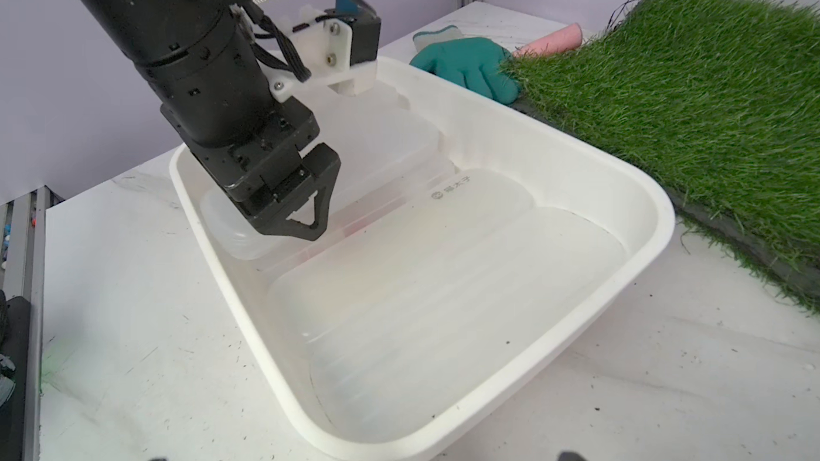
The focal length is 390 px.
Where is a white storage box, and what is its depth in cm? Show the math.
Location: (397, 332)
Edge pixels: (244, 334), (605, 153)
Size in pixels = √((605 − 244)² + (334 − 153)²) = 404 px
Real size ≈ 25.2 cm
Distance = focal length × real size / size in pixels = 390 × 25.2 / 404 = 24.3 cm
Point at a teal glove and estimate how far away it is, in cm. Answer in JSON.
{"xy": [463, 61], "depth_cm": 47.8}
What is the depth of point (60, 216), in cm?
47.8
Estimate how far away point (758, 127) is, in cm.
31.6
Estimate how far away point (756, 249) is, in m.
0.261
